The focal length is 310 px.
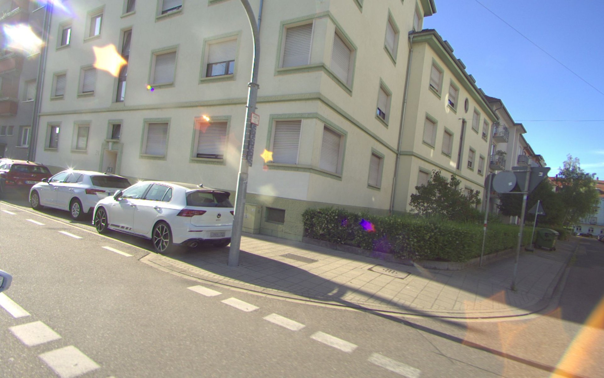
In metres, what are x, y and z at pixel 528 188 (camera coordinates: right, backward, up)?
(5.50, -7.59, 0.21)

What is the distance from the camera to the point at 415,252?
799 cm

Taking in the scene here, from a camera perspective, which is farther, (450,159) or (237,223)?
(450,159)

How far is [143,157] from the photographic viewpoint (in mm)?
14345

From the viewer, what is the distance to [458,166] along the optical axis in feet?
79.4

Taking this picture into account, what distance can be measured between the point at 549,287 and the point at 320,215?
6518 mm

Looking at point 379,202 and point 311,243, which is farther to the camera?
point 379,202

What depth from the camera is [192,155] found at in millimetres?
12694

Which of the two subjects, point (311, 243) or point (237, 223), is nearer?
point (237, 223)

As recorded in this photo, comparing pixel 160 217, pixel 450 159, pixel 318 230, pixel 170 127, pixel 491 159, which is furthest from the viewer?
pixel 491 159

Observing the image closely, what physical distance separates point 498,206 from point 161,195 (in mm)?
34104

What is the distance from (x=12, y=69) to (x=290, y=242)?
26373mm

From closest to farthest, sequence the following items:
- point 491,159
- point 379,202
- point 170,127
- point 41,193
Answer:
point 41,193, point 170,127, point 379,202, point 491,159

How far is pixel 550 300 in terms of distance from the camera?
23.9 ft

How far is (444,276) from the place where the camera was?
305 inches

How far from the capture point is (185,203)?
6440 millimetres

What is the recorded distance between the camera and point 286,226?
10028 mm

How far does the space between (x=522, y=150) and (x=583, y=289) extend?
42384mm

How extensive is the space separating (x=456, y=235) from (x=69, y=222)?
37.1ft

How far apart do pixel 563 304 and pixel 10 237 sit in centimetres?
1234

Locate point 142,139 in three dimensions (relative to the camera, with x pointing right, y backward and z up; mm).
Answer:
(-7508, -14520, 2605)

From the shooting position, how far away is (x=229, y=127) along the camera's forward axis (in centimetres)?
1167

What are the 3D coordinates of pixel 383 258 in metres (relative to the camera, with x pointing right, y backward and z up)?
(2.14, -8.37, -1.58)
